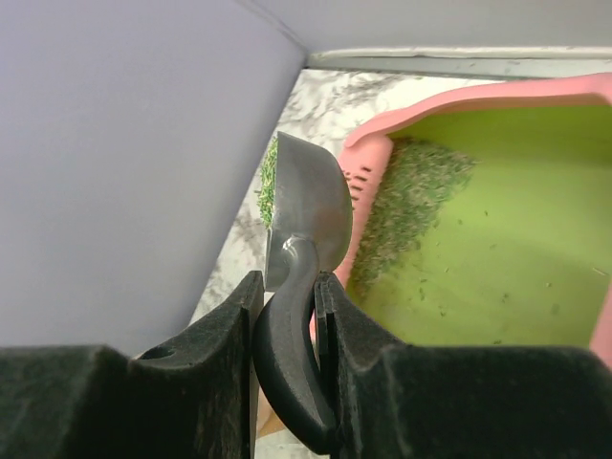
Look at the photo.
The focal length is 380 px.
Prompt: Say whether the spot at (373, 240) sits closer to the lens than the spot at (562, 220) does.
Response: No

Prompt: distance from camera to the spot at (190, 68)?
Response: 72.2 centimetres

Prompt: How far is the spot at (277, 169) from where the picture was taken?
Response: 16.5 centimetres

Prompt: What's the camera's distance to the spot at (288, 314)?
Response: 11.2 centimetres

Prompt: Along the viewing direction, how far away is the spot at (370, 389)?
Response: 4.9 centimetres

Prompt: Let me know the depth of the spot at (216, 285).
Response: 84.3 centimetres

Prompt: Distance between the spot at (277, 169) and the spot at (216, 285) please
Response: 72.0 centimetres

